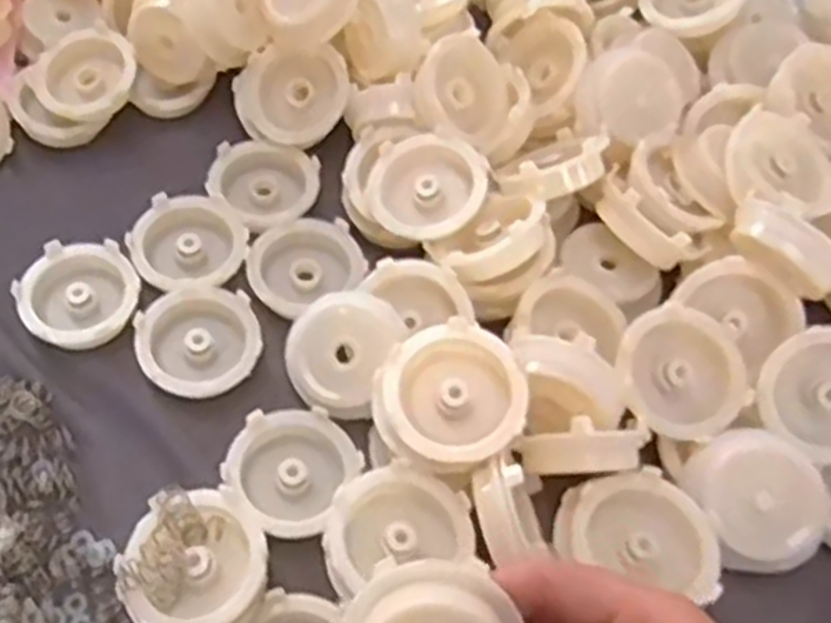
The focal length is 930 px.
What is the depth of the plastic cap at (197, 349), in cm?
41.7
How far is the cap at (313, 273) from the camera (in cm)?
44.4
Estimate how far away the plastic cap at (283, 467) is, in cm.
38.1
